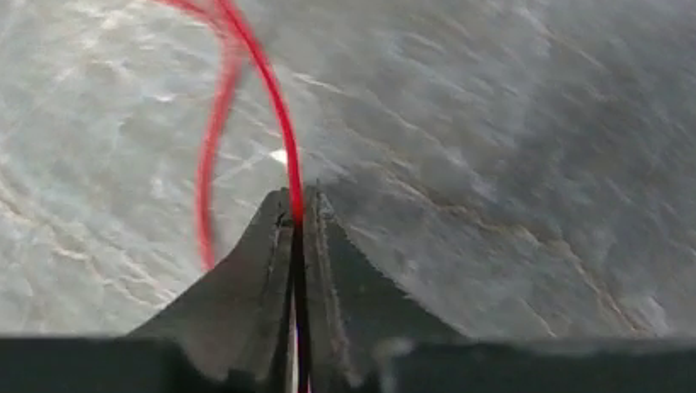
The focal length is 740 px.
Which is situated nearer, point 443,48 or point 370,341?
point 370,341

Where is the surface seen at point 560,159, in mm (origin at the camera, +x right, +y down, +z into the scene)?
(42, -8, 147)

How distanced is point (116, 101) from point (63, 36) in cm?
1.8

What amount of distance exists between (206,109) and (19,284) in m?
0.07

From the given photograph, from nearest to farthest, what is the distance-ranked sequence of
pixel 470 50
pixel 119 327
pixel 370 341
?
pixel 370 341 → pixel 470 50 → pixel 119 327

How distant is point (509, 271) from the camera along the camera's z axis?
0.15 m

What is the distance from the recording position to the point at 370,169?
0.502 ft

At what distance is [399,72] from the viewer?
14.6 centimetres

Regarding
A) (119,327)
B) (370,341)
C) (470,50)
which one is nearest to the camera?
(370,341)

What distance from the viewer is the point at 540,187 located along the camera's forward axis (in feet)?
0.49

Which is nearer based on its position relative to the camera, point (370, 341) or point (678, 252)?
point (370, 341)

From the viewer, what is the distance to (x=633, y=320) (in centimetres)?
15.5

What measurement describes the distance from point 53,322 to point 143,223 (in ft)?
0.12

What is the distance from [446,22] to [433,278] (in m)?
0.05

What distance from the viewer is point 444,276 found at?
0.16 m

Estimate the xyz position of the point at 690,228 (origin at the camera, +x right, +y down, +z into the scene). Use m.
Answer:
(0.066, 0.006, 0.147)

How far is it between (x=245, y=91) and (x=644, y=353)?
0.13 meters

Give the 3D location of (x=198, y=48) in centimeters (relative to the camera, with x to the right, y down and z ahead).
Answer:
(-3.2, -3.1, 15.1)

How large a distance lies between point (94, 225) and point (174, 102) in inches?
1.40

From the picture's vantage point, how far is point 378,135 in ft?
0.49

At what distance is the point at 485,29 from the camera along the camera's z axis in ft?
0.47

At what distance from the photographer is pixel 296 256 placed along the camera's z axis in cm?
11.1
